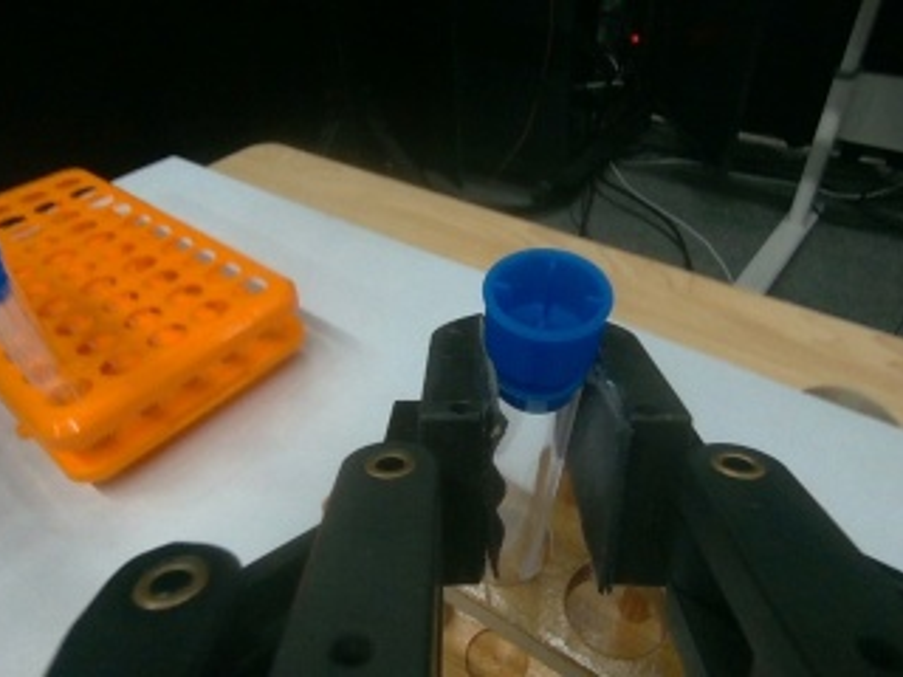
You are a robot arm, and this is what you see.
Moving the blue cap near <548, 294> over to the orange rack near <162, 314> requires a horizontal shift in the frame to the left.
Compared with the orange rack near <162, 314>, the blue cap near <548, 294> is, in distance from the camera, closer.
